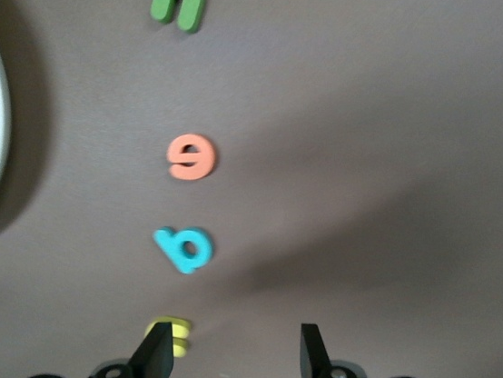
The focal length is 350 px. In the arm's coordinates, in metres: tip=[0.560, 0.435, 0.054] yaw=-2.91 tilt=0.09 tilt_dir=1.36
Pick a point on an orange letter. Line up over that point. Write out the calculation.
Orange letter: at (192, 157)
Spot straight below the gripper: (247, 288)
Error right in the image ≈ -0.029 m
Error up in the image ≈ 0.084 m
Image right, in the arm's axes = (cos(yaw), sin(yaw)) = (cos(-2.91), sin(-2.91)) = (-0.973, -0.230)
Image up, in the arm's axes = (-sin(yaw), cos(yaw)) = (0.230, -0.973)
Move = error right × image right + error up × image up = -0.029 × (-0.973, -0.230) + 0.084 × (0.230, -0.973) = (0.048, -0.075) m
Goal = tip + move = (0.560, 0.435) + (0.048, -0.075) = (0.608, 0.360) m
Distance to move = √(0.048² + (-0.075)²) = 0.089 m
Lined up already (within 0.02 m)? 0.089 ≥ 0.02, so no
